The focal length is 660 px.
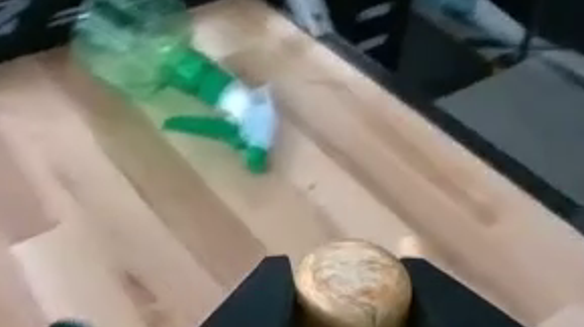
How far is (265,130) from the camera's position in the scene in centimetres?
47.8

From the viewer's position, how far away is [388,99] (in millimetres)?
547

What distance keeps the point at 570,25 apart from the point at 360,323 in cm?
245.2

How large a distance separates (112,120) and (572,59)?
7.147 feet

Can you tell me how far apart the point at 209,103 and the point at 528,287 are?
25.8 centimetres

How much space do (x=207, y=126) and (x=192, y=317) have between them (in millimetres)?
151

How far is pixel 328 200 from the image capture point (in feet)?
1.478

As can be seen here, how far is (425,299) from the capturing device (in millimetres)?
88

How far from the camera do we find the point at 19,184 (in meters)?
0.442

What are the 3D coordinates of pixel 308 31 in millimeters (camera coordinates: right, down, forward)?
(15, -125, 623)

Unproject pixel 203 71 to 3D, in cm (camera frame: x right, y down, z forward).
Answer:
(-6.7, -6.9, 49.5)

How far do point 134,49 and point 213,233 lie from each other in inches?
6.22

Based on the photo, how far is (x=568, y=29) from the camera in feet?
7.553

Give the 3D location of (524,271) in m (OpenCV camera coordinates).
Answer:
(0.147, 0.069, 0.412)

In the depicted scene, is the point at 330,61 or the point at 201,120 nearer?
the point at 201,120

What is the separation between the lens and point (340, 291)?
0.090 meters

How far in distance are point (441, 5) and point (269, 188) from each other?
2210 mm

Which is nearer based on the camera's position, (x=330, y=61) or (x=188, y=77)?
(x=188, y=77)

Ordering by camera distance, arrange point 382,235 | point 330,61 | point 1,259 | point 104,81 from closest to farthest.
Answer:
point 1,259
point 382,235
point 104,81
point 330,61

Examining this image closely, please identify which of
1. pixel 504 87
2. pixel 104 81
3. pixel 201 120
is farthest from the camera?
pixel 504 87

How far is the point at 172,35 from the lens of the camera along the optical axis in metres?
0.493

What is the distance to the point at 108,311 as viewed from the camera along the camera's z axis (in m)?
0.369
